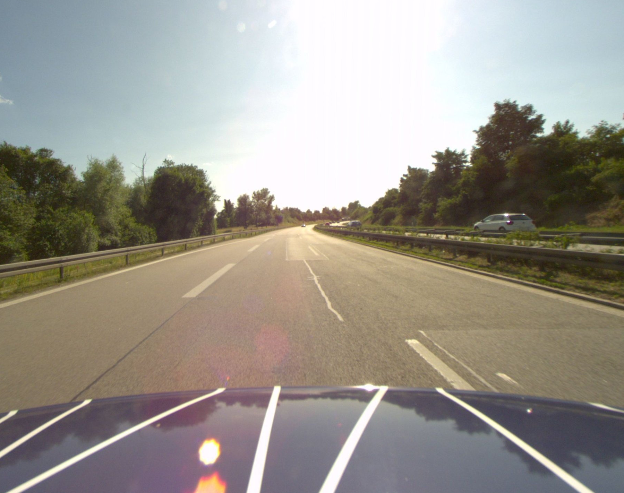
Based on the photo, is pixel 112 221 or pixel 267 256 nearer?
pixel 267 256

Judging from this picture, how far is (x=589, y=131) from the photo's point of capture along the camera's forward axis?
32.9 meters

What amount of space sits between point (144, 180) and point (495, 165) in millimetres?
59543

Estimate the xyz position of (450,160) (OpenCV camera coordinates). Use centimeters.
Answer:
(2419, -1548, 5854)

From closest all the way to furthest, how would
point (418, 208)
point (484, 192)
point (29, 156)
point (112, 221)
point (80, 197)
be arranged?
point (29, 156)
point (80, 197)
point (112, 221)
point (484, 192)
point (418, 208)

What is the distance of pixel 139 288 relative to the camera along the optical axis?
27.6 ft

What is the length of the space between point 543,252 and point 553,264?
871 mm

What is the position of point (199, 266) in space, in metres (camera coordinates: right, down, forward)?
(-4.79, 0.82, 12.92)

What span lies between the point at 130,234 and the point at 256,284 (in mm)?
38356

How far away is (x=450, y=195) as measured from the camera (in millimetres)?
53682

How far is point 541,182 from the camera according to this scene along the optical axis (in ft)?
114

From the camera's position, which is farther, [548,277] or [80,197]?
[80,197]

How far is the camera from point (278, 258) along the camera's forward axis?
50.2 feet

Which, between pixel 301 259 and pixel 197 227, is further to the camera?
pixel 197 227

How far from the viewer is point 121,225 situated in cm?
3763

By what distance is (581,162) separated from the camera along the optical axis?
32.6 m

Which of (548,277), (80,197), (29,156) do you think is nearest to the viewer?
(548,277)

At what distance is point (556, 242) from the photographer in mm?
9159

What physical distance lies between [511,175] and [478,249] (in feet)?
106

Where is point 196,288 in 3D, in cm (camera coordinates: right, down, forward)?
(-316, 113, 832)

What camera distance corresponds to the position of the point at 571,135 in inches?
1406

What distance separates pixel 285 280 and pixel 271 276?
100cm

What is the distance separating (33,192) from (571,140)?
176ft
